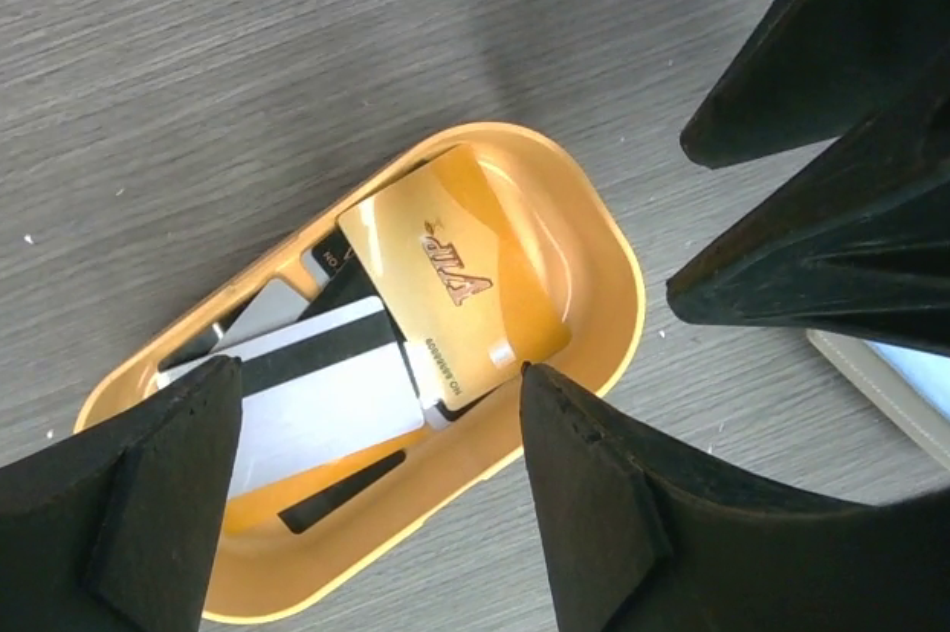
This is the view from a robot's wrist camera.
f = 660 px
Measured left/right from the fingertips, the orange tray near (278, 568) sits 3.8 centimeters to the left.
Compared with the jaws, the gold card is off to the right.
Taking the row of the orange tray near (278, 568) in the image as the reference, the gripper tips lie above it.
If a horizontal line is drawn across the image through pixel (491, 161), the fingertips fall below it.
